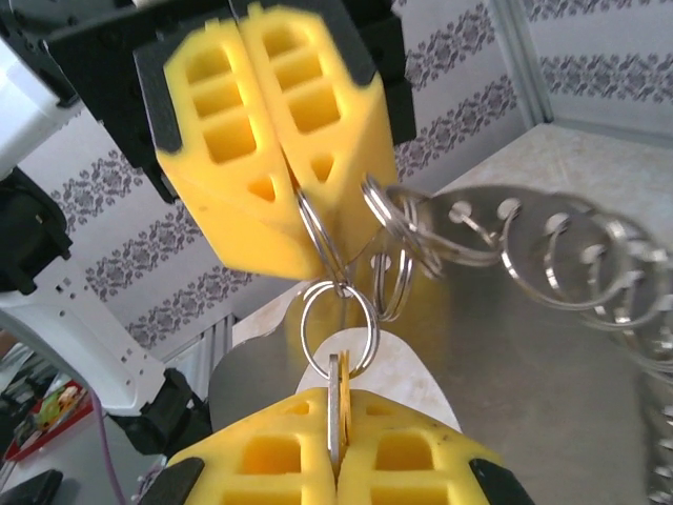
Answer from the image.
> how far is it the spot at 129,98 to the spot at 46,403
(in inches)
roughly 42.9 inches
> nearer the camera? the spot at 407,108 or the spot at 129,98
the spot at 129,98
> I need to know if the spot at 545,134 is closer than 40 inches to the camera.
yes
> Let me know the depth of the spot at 111,387. (in inches)
roughly 17.4 inches
> For this image, determine the depth of the spot at 431,47. (in inches)
roughly 28.5 inches
